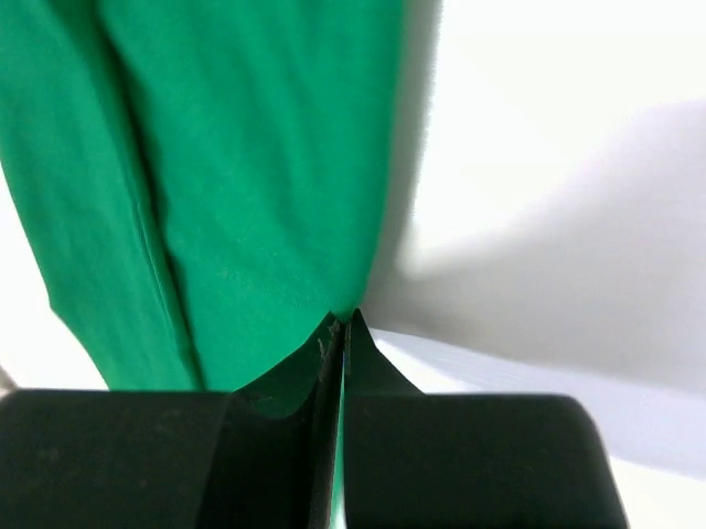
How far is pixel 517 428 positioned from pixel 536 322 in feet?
0.30

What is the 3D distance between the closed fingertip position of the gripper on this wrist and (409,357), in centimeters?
2.7

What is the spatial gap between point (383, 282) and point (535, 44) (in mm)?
78

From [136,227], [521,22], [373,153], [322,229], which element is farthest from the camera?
[136,227]

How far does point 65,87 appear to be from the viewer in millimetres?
170

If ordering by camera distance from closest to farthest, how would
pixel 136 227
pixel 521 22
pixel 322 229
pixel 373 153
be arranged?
1. pixel 521 22
2. pixel 373 153
3. pixel 322 229
4. pixel 136 227

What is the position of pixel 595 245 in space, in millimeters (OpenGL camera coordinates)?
(54, 4, -98)

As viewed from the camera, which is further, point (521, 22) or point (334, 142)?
point (334, 142)

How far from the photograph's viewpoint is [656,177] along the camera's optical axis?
0.279 ft

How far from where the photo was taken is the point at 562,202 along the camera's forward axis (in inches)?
3.80

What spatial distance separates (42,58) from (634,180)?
0.21 metres

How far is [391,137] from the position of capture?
10.9 centimetres

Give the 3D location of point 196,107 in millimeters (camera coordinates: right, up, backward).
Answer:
(-53, 51, -140)

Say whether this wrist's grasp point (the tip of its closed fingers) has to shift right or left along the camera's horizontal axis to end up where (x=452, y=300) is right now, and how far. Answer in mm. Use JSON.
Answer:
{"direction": "right", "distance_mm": 33}

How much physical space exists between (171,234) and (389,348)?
0.10m

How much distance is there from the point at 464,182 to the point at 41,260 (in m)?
0.29

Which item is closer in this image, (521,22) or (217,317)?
(521,22)

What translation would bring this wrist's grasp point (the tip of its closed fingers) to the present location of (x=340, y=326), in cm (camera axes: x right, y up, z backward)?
(0.0, 0.1, 2.1)

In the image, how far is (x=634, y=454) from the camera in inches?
4.93

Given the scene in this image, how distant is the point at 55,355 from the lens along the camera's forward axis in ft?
1.30

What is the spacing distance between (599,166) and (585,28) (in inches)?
1.06

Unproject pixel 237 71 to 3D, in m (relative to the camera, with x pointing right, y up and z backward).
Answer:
(-0.035, 0.056, -0.125)

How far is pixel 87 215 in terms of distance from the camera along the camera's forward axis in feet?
0.70

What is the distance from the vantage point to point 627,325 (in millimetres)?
105

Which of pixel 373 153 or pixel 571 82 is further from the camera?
pixel 373 153

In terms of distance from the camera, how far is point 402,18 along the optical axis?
0.303 feet

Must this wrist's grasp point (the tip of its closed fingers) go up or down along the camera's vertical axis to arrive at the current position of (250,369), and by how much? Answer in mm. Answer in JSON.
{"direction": "down", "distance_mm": 30}
